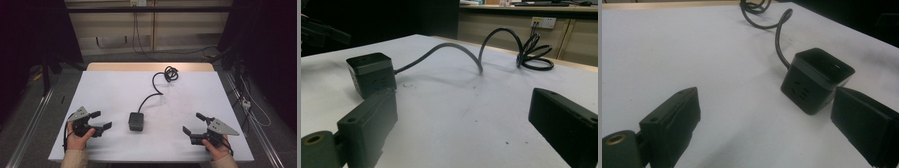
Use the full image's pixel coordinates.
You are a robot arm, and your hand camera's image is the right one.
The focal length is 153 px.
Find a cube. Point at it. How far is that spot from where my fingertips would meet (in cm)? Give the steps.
Where the fingertips would meet: at (763, 94), depth ≈ 11.4 cm
Cube: at (816, 79), depth ≈ 16.6 cm
Forward = object depth - fingertip depth = 16.6 - 11.4 = 5.2 cm
Right of the fingertips ≈ 6.3 cm
Down from the fingertips ≈ -1.3 cm
Straight-line distance = √(forward² + right² + down²) = √(5.2² + 6.3² + (-1.3)²) = 8.3 cm
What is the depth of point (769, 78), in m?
0.232
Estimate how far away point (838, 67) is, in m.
0.180
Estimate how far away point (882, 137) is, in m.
0.062
